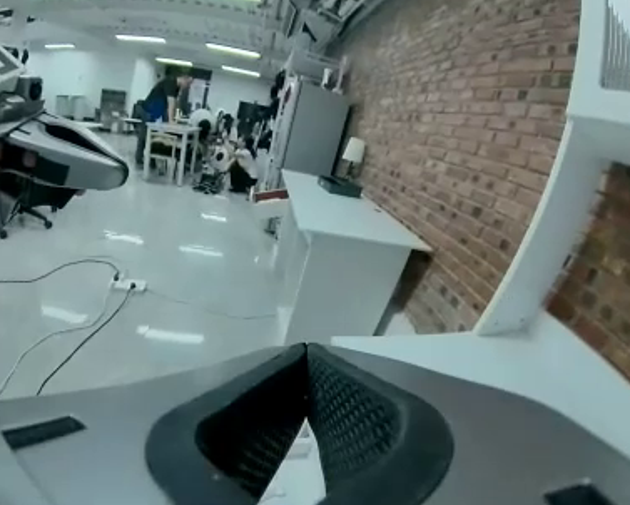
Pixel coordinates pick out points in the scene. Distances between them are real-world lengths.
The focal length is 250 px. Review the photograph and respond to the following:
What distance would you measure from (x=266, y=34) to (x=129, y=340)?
14.540 feet

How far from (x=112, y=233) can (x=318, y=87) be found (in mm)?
2054

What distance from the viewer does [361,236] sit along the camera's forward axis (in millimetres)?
983

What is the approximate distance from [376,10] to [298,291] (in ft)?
8.12

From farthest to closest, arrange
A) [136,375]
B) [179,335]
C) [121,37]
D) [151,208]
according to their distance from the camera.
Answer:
[121,37]
[151,208]
[179,335]
[136,375]

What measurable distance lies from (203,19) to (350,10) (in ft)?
8.82

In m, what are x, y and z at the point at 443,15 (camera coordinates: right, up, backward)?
(0.712, 1.260, -0.932)

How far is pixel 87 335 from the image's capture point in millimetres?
948

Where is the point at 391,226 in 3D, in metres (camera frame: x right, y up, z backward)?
(0.377, 0.123, -1.203)

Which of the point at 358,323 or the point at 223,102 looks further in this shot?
the point at 223,102

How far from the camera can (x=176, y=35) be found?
3.13 m

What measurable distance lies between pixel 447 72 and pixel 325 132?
122.4 centimetres

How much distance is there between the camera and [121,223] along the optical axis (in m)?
1.82

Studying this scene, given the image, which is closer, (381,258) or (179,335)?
(381,258)

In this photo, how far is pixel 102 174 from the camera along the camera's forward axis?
0.17m

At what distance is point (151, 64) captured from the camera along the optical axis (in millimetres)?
3352

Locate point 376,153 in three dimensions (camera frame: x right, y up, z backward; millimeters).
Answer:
(426, 674, -1613)

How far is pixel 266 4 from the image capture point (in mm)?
1979

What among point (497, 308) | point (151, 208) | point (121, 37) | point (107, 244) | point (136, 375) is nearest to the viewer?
point (497, 308)

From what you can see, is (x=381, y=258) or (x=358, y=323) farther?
(x=358, y=323)

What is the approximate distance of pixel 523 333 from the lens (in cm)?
55.8

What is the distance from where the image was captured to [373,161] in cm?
164.4

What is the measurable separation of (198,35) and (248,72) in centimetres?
123.7
